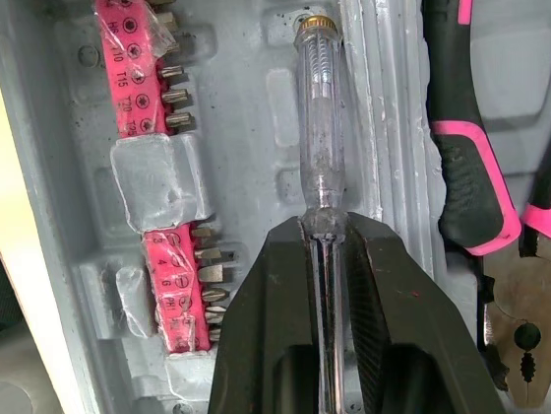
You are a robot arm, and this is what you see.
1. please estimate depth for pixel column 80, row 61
Seen from the camera, pixel column 80, row 61 lies at a depth of 133 mm.
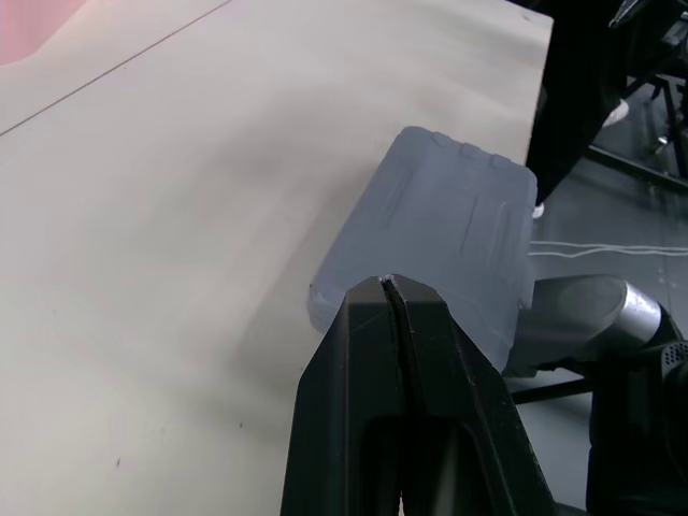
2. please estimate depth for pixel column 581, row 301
Seen from the camera, pixel column 581, row 301 lies at a depth of 401 mm.
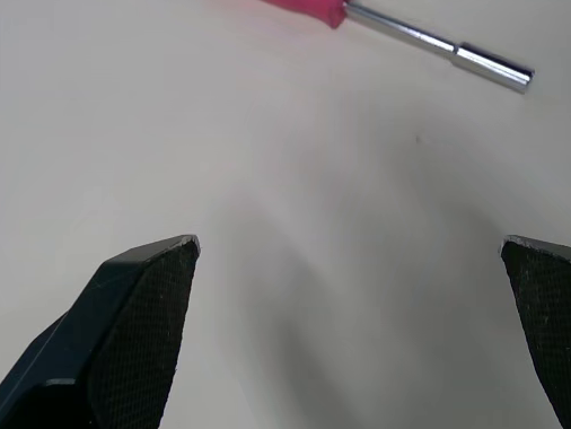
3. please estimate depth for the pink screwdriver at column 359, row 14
Seen from the camera, the pink screwdriver at column 359, row 14 lies at a depth of 195 mm.
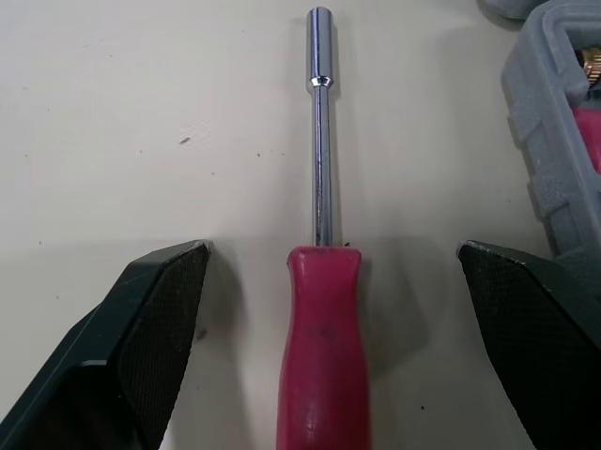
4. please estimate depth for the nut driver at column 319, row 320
Seen from the camera, the nut driver at column 319, row 320 lies at a depth of 84 mm.
